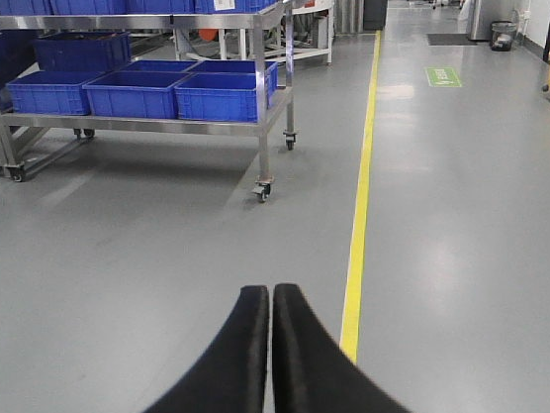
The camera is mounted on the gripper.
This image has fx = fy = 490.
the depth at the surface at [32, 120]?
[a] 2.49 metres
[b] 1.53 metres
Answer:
[a]
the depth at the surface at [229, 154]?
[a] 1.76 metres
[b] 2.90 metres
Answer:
[b]
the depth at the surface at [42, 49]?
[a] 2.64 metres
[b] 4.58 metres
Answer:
[a]
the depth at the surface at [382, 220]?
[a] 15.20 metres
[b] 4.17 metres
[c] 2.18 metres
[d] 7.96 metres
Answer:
[c]
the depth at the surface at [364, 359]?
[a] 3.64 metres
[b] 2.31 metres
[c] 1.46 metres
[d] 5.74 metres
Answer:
[c]
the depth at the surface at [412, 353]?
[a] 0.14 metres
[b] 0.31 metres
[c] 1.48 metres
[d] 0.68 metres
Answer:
[c]
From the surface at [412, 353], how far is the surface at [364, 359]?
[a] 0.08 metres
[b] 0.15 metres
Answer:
[b]
